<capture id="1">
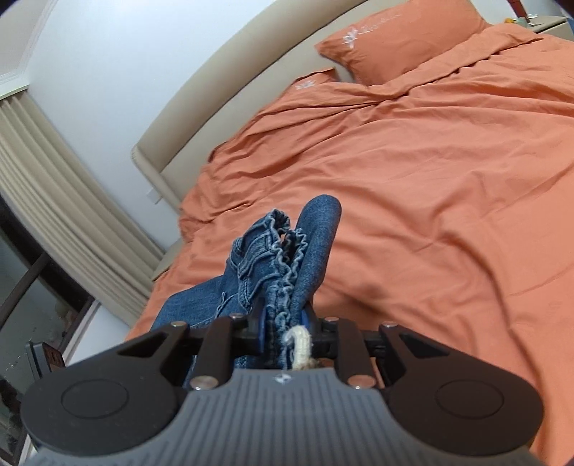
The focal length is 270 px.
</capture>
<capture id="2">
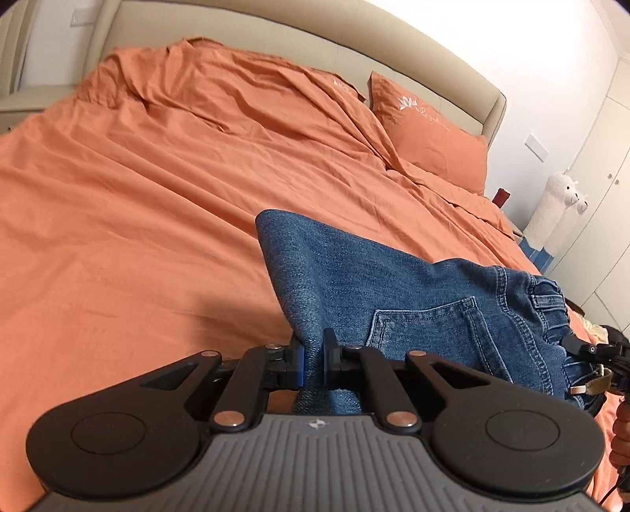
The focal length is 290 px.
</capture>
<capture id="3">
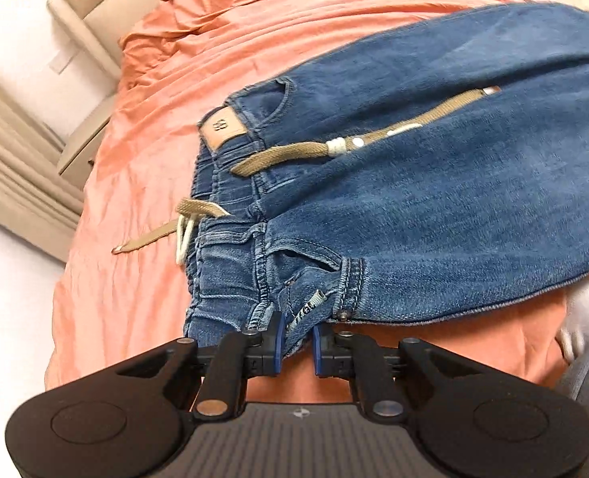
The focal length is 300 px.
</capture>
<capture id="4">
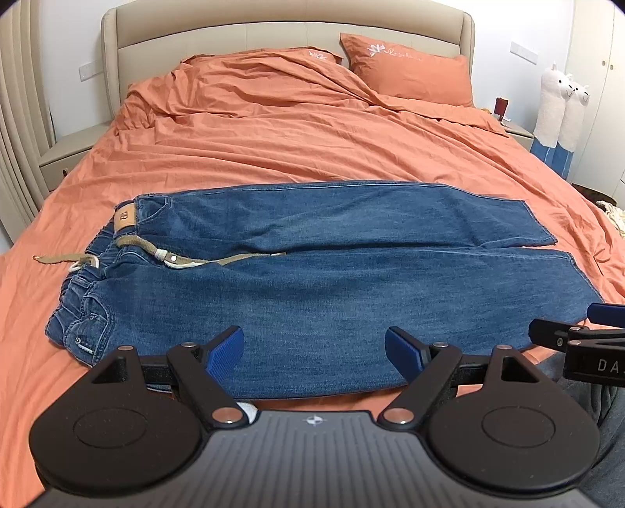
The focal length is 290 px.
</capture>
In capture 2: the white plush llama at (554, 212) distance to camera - 137 centimetres
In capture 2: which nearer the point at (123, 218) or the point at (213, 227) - the point at (123, 218)
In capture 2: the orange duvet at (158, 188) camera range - 34 centimetres
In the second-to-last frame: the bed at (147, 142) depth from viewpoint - 41 centimetres
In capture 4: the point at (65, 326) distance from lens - 27 centimetres
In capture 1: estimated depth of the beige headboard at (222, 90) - 110 centimetres
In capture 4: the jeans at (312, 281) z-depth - 37 centimetres
